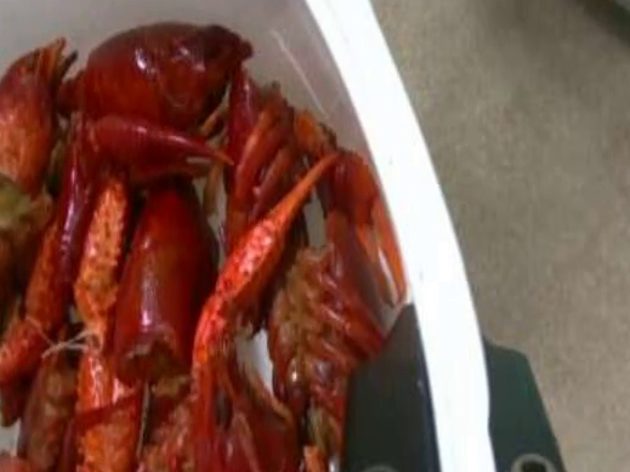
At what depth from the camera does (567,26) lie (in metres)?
0.685

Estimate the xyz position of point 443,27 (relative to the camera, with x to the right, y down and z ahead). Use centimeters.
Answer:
(16.7, -20.1, 76.3)

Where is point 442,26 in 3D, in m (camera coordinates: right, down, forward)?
(0.165, -0.202, 0.763)

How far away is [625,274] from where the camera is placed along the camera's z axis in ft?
2.097

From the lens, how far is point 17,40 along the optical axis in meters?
0.233

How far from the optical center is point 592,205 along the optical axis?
659 millimetres

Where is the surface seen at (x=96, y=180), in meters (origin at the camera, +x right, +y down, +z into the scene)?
(-0.076, -0.014, 0.218)

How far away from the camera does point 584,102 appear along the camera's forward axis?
67.1cm

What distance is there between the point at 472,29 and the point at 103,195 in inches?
24.41

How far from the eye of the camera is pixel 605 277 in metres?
0.649

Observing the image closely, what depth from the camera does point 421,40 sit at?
777 millimetres

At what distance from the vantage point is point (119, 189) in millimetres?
217

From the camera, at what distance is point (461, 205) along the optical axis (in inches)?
28.99
